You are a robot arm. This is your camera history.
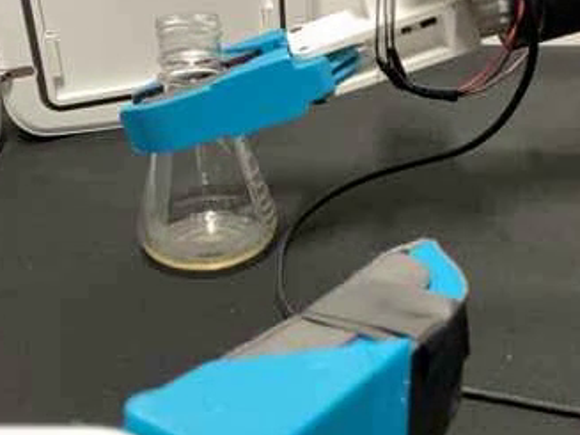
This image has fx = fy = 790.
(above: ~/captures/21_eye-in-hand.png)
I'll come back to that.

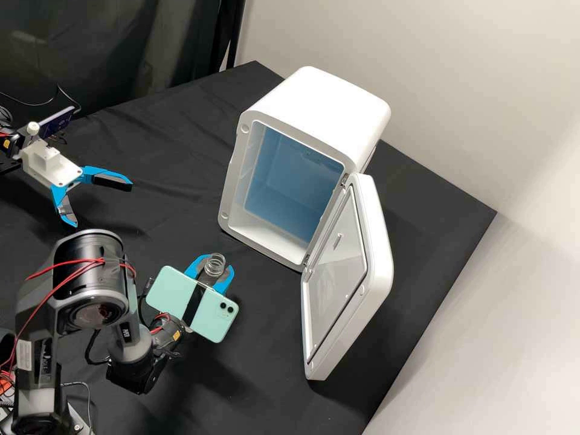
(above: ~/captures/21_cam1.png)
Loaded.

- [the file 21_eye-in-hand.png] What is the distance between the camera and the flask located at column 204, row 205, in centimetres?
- Roughly 40 centimetres from the viewpoint.
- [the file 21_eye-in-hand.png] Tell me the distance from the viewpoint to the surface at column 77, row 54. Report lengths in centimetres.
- Somewhere near 62 centimetres.
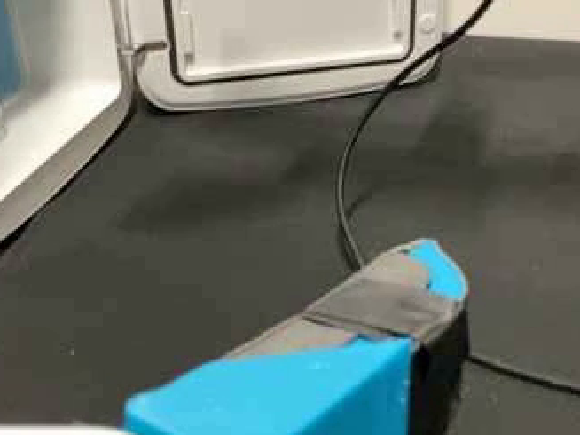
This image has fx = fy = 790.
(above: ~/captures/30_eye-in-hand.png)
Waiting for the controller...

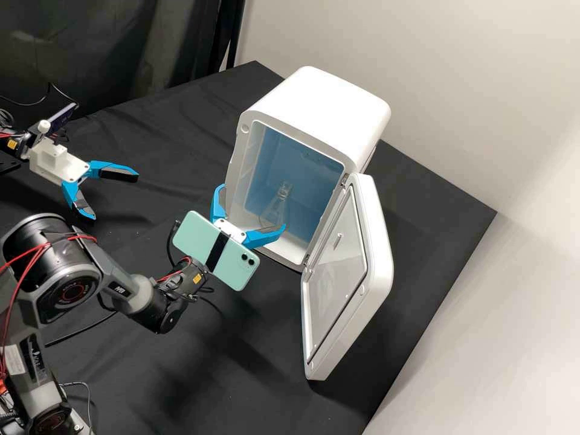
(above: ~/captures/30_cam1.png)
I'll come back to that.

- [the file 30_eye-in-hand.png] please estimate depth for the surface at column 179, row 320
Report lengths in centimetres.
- 38 centimetres or so.
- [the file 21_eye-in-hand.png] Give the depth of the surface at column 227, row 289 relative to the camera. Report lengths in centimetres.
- Close to 42 centimetres.
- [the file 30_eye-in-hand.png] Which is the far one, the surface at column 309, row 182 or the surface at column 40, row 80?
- I think the surface at column 40, row 80.
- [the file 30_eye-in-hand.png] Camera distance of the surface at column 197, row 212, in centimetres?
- Looks like 48 centimetres.
